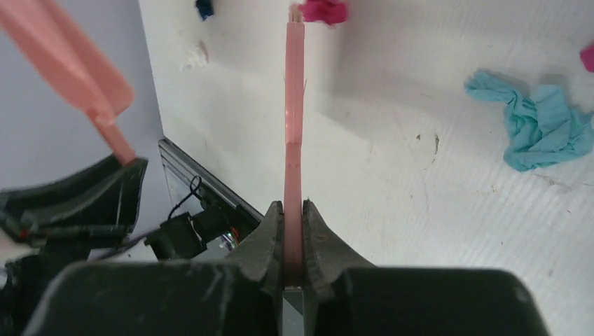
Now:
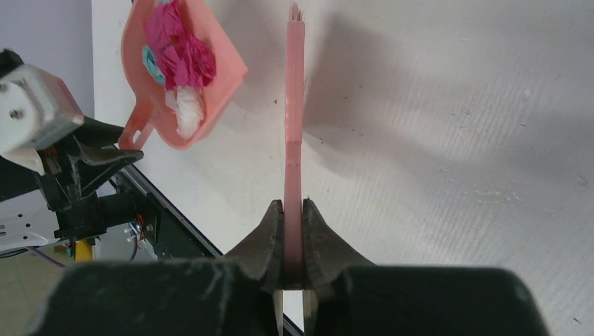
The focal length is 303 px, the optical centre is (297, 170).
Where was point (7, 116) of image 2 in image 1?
hidden
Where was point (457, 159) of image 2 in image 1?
out of view
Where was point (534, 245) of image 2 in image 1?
out of view
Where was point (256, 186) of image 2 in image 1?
[390, 223]
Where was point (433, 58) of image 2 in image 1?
out of view
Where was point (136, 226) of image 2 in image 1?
[229, 235]
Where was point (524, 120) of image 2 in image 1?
out of view
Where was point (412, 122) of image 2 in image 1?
out of view
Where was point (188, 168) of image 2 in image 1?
hidden
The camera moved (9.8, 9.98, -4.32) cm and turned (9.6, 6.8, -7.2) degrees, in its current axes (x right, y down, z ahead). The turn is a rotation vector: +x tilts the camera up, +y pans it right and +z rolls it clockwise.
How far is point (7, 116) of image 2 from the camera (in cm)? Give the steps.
Same point in image 1: hidden, so can't triangulate
Depth ≈ 18.2 cm
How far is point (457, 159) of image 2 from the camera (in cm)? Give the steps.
Same point in image 1: out of view, so can't triangulate
Depth ≈ 20.9 cm
